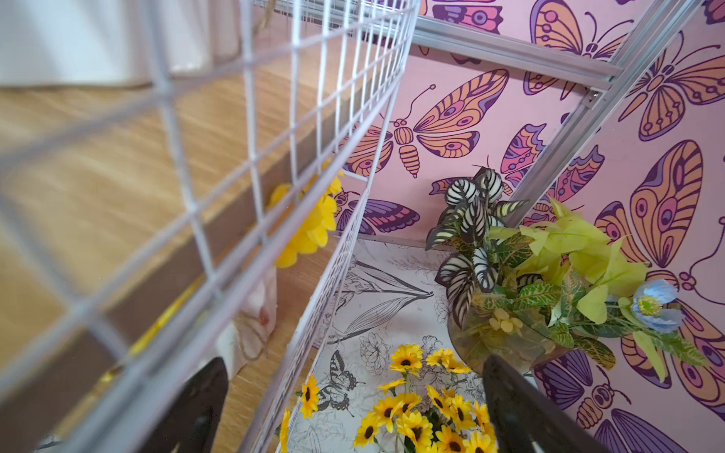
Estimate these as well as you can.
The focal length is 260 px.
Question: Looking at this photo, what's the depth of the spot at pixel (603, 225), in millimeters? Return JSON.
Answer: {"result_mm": 433}

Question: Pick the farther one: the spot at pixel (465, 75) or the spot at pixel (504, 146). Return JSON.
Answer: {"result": "spot at pixel (504, 146)"}

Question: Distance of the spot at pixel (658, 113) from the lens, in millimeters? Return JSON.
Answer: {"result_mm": 380}

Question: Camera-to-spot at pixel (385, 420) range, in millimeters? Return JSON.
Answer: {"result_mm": 273}

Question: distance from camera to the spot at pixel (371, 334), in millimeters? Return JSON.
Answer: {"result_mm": 469}

